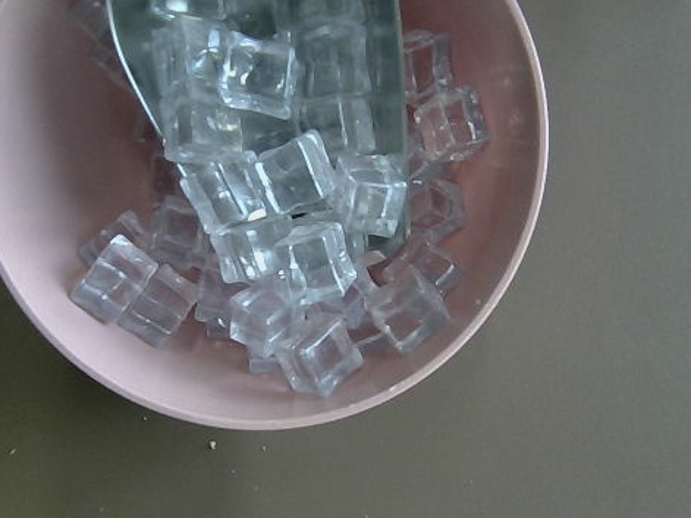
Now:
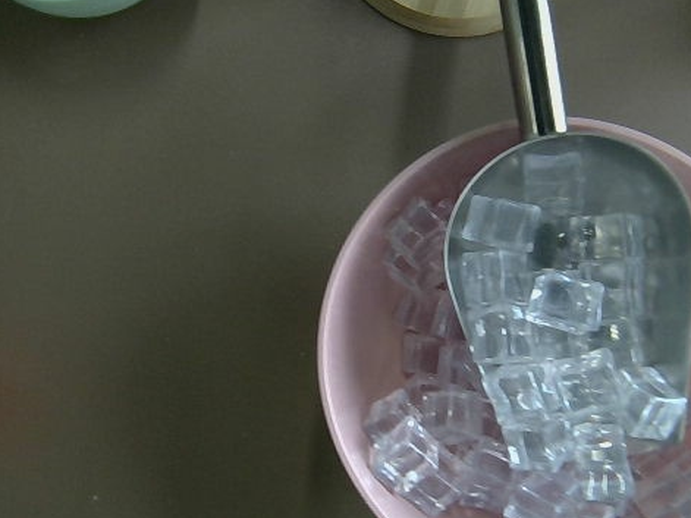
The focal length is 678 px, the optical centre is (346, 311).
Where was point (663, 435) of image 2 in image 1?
[391, 230]
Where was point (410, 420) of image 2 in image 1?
[119, 239]
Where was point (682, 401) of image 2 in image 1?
[401, 185]
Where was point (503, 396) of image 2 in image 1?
[207, 200]
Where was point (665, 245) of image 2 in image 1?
[384, 2]
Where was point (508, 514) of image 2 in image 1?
[234, 335]
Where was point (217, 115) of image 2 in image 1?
out of view
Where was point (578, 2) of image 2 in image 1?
out of view
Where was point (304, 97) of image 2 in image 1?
out of view
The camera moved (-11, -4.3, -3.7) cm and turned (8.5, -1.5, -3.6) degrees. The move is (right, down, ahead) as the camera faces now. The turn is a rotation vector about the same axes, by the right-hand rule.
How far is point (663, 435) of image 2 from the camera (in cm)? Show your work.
In image 1: (391, 230)
Lens distortion: small
Without the rotation = (391, 230) rotated by (-8.5, 1.5, 3.6) degrees = (410, 334)
Disparity in x = 410 − 663 = -253 px
Pixels from centre = 410 − 346 = 64 px
Depth = (focal length × move right − pixels from centre × move ahead) ÷ disparity = (678 × (-11) − 64 × (-3.7)) ÷ (-253) = (-7458 − (-236.8)) ÷ (-253) = -7221.2 ÷ (-253) = 28.5 cm
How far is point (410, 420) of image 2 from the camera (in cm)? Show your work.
In image 1: (119, 239)
Lens distortion: small
Without the rotation = (119, 239) rotated by (-8.5, 1.5, 3.6) degrees = (142, 327)
Disparity in x = 142 − 410 = -268 px
Pixels from centre = 142 − 346 = -204 px
Depth = (focal length × move right − pixels from centre × move ahead) ÷ disparity = (678 × (-11) − (-204) × (-3.7)) ÷ (-268) = (-7458 − 754.8) ÷ (-268) = -8212.8 ÷ (-268) = 30.6 cm
